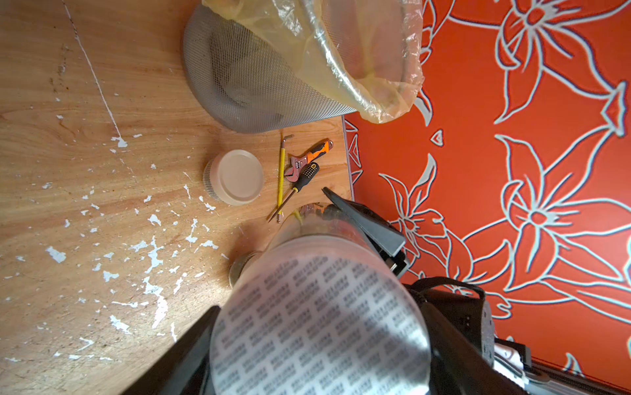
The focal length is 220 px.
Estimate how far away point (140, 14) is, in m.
0.317
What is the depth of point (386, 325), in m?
0.074
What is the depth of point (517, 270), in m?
0.559
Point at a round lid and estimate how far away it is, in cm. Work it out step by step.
Pixel: (240, 169)
Endpoints: (233, 205), (245, 150)
Span in pixels = sqrt((245 - 233)^2 + (205 - 150)^2) = 56 px
Actual span ≈ 8.3 cm
Depth = focal length * actual span / span in pixels = 220 * 8.3 / 56 = 32.6 cm
